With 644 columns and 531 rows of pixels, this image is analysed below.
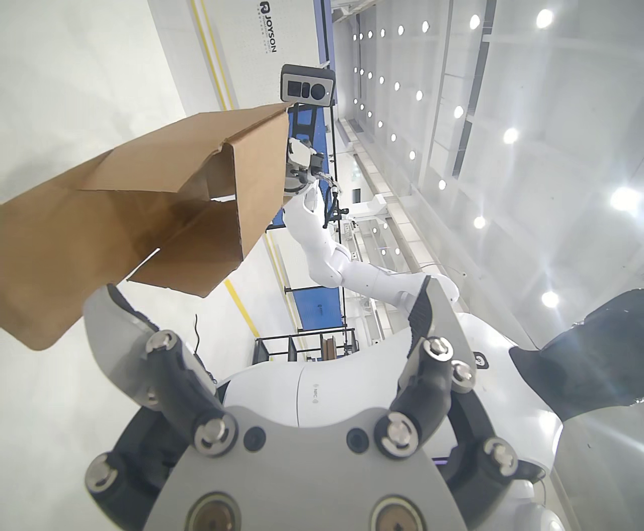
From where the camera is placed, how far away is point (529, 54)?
10.343 feet

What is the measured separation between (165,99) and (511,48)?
5.50 meters

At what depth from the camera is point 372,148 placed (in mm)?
7229

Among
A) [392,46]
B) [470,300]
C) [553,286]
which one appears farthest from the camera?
[392,46]

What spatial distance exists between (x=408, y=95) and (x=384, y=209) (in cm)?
281.0

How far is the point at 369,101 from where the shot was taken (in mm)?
6639

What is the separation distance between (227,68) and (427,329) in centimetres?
316.6

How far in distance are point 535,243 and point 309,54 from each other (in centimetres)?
436.7

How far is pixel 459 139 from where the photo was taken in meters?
4.78

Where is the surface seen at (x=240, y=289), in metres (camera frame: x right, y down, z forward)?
(-0.677, 0.201, 2.429)

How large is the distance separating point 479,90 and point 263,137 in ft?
19.63

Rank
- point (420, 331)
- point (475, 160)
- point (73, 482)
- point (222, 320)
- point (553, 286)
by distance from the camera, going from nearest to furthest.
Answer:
1. point (420, 331)
2. point (73, 482)
3. point (222, 320)
4. point (553, 286)
5. point (475, 160)

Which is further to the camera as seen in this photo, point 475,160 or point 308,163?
point 475,160

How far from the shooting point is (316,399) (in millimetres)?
479

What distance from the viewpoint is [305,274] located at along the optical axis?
13.502 ft

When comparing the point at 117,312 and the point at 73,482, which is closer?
the point at 117,312

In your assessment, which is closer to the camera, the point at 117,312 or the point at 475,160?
the point at 117,312

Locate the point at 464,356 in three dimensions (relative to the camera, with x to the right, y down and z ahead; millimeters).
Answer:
(53, 29, 79)

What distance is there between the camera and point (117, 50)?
1.079 ft

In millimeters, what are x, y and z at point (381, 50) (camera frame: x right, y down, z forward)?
(1873, -5567, 5794)

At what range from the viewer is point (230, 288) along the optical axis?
219.3 cm

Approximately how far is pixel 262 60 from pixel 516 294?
531.9 centimetres

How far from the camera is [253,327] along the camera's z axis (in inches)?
105.26
